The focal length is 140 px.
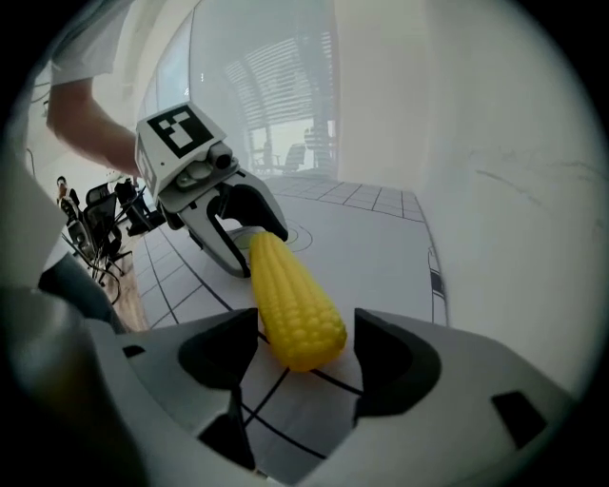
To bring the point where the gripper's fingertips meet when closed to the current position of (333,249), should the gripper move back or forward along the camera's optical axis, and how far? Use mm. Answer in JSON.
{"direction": "forward", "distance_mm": 90}

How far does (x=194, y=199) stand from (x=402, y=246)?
0.888ft

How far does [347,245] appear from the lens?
0.20 meters

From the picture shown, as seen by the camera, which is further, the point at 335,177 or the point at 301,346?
the point at 335,177

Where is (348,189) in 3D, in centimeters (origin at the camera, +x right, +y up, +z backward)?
(13.7, 15.5, -42.0)

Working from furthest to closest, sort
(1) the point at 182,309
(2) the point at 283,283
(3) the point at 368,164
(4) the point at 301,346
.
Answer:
1. (3) the point at 368,164
2. (1) the point at 182,309
3. (2) the point at 283,283
4. (4) the point at 301,346

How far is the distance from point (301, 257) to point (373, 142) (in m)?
0.46

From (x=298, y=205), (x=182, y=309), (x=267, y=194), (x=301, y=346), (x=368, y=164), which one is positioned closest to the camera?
(x=301, y=346)

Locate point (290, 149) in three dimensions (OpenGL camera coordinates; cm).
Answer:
(-5.9, 38.8, -55.6)

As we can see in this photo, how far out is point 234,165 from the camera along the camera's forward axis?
5.83 inches

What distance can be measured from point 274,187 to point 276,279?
44.8 centimetres

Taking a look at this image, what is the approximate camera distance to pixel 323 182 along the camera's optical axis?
1.687 ft

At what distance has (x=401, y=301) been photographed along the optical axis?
122mm

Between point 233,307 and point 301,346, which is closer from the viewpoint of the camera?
point 301,346

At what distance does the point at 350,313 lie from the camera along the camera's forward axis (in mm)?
121

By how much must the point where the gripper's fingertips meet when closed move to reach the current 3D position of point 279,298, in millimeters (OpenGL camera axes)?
(-9, 15, 18)

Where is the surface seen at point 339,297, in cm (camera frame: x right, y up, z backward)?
(3.5, -5.8, -13.6)

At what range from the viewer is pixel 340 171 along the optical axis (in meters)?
0.50

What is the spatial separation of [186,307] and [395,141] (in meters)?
0.61

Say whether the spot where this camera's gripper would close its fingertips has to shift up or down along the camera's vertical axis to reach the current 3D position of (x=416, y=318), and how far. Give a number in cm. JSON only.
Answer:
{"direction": "down", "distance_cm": 2.2}

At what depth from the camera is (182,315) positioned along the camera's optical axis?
115mm

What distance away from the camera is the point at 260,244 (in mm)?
130

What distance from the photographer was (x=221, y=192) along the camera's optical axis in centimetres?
15.3

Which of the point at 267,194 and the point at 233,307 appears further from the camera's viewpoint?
the point at 267,194

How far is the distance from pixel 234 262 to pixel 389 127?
1.770ft

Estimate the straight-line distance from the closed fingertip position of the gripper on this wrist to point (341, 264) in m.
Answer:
0.09

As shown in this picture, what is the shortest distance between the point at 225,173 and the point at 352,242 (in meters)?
0.19
